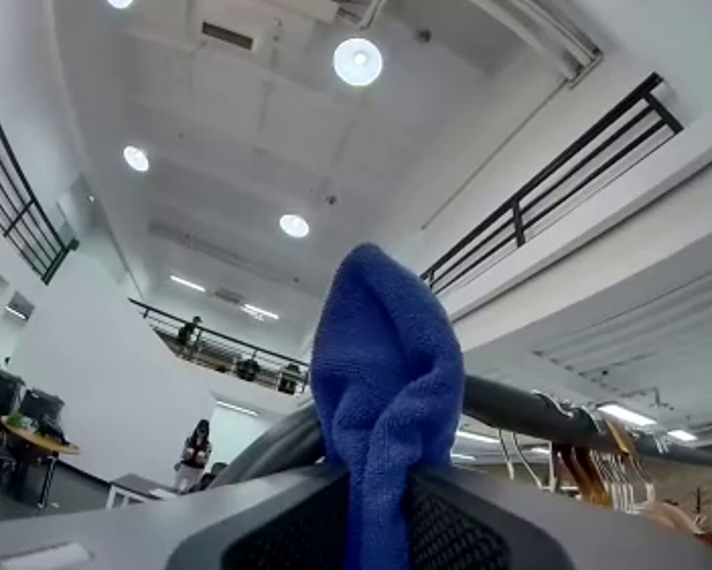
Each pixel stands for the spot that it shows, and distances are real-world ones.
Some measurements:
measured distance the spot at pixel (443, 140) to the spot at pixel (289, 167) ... 225 centimeters
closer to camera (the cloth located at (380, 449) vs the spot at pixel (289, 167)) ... The cloth located at (380, 449)
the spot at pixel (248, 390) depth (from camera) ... 547 centimeters
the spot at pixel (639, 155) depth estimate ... 131 centimeters
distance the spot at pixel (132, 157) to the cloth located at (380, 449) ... 630 centimeters
